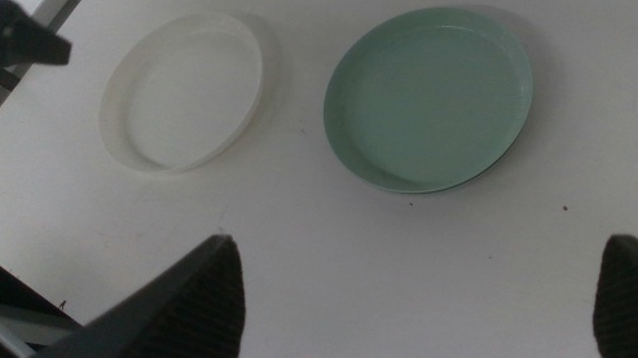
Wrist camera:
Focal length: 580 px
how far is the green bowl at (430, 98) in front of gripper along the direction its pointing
Along the tool axis, the green bowl at (430, 98) sits beyond the tool tip by 40.1 centimetres.

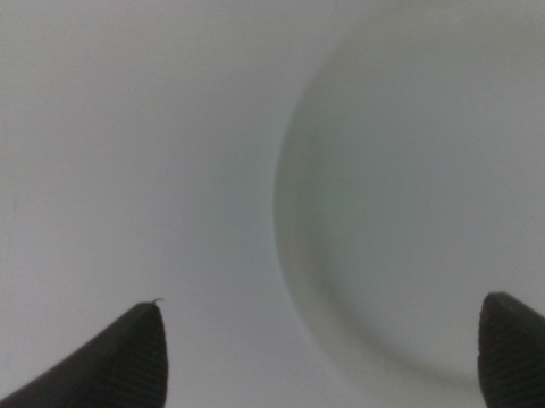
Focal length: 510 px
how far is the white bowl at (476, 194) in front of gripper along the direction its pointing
Along the tool axis, the white bowl at (476, 194) sits beyond the tool tip by 11.5 centimetres.

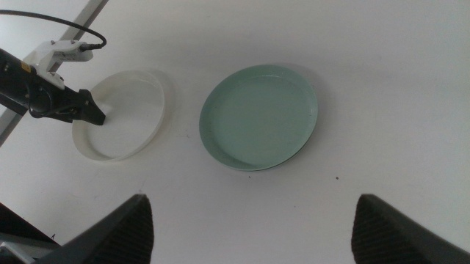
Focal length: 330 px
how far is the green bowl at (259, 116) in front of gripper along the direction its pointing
Along the tool axis, the green bowl at (259, 116) sits beyond the tool tip by 40.1 centimetres.

